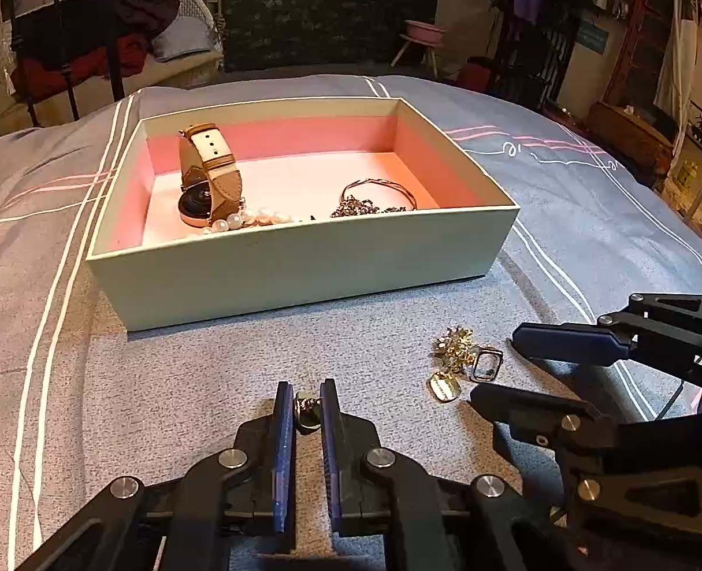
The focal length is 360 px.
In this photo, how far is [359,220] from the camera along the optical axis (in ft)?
0.459

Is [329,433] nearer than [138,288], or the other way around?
[329,433]

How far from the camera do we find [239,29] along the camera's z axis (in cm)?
178.3

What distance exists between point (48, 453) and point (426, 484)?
14.8 centimetres

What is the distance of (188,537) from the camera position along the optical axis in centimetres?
4.9

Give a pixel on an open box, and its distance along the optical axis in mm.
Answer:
(296, 269), 148 mm

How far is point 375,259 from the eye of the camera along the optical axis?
0.160m

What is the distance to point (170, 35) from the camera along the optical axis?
1069 mm

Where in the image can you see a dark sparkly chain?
(359, 207)

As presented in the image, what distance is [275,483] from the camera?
7.1cm

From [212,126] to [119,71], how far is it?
0.797 m

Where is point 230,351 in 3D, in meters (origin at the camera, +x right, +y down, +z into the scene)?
(-0.051, 0.028, 0.144)

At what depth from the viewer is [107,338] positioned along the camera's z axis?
13.9 centimetres

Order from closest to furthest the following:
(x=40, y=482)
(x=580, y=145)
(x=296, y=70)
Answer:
(x=40, y=482)
(x=580, y=145)
(x=296, y=70)

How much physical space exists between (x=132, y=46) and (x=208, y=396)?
60.25 inches

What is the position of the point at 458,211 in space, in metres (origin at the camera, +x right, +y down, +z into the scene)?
(0.049, -0.033, 0.153)

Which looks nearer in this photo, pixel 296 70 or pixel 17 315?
pixel 17 315

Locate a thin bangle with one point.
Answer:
(386, 187)

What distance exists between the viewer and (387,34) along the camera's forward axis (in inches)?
93.36

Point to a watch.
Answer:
[209,182]

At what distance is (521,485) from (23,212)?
381 mm
